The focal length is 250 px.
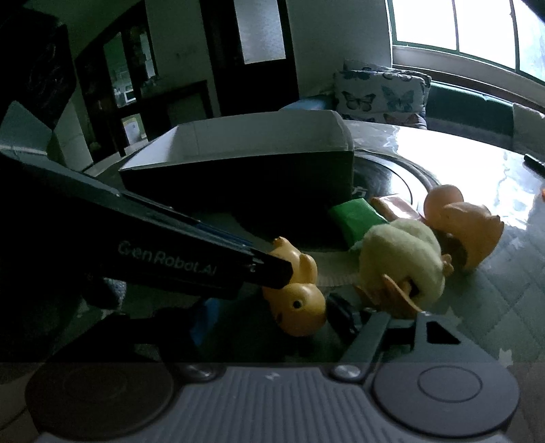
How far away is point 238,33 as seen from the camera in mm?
1922

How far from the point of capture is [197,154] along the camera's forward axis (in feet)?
1.457

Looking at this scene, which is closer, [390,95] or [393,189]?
[393,189]

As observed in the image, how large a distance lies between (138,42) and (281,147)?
3463 millimetres

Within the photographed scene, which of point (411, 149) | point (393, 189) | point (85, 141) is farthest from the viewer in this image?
point (85, 141)

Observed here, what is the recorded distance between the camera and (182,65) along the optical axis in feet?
7.038

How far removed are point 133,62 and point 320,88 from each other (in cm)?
257.3

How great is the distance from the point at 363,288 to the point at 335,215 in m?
0.096

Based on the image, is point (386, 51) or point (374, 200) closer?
point (374, 200)

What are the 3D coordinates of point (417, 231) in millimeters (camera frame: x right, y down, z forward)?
(99, -5, 153)

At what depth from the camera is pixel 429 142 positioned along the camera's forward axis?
1.391 feet

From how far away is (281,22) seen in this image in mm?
1520

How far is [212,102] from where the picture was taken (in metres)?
2.335

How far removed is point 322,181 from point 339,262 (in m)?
0.089

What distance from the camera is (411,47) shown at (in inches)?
61.41

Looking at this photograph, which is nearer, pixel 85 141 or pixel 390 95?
pixel 390 95

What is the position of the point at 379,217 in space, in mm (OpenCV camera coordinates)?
(99, -19, 216)

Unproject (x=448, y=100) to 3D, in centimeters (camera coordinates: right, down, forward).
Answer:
(120.7, -93.5, 122.9)

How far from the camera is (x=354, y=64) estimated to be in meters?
1.375

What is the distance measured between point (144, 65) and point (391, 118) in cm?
307.3

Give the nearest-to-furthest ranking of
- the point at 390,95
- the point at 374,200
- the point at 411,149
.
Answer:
1. the point at 374,200
2. the point at 411,149
3. the point at 390,95

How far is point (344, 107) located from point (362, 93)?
0.154 metres

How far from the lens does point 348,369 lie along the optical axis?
5.4cm
